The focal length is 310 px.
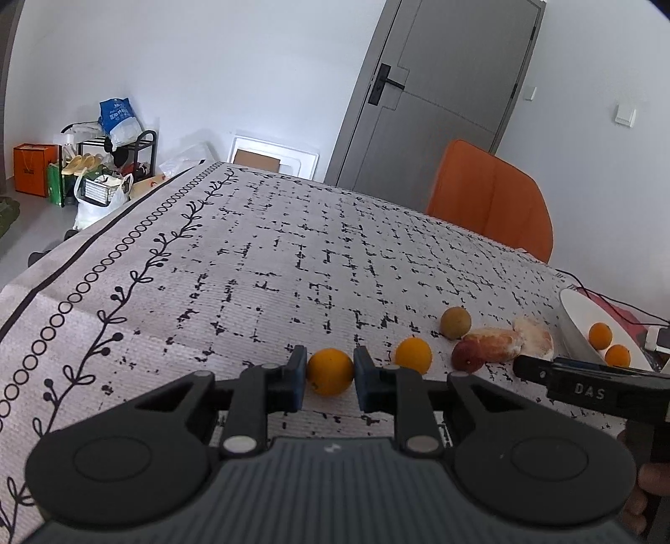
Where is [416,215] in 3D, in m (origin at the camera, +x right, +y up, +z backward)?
(0.134, 0.102, -0.475)

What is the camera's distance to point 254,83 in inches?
52.49

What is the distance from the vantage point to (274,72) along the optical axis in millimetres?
1307

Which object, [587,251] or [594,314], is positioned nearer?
[594,314]

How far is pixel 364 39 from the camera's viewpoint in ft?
3.987

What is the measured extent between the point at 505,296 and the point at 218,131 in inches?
63.50

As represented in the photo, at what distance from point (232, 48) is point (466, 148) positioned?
1313 mm

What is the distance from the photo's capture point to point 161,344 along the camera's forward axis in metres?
0.146

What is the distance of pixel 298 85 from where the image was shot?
135.1 cm

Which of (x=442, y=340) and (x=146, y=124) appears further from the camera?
(x=146, y=124)

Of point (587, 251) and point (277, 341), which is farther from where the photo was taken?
point (587, 251)

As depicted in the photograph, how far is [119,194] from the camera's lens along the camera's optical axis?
1.175m

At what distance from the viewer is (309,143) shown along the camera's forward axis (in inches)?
60.20

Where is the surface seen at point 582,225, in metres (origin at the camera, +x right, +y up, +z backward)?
(0.966, 0.208, -0.901)

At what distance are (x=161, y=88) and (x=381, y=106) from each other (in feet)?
3.971

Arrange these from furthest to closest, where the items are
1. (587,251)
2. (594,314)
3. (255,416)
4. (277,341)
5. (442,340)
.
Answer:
1. (587,251)
2. (594,314)
3. (442,340)
4. (277,341)
5. (255,416)

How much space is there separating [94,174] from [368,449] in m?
1.701

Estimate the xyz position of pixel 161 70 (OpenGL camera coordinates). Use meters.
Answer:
(-0.933, 1.142, -1.220)

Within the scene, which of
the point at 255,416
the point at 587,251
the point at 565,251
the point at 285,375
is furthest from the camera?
the point at 565,251

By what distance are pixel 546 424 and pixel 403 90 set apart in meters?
1.684

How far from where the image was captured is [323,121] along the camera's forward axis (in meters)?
1.466

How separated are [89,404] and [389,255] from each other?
286 millimetres

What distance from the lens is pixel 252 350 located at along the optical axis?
6.56 inches
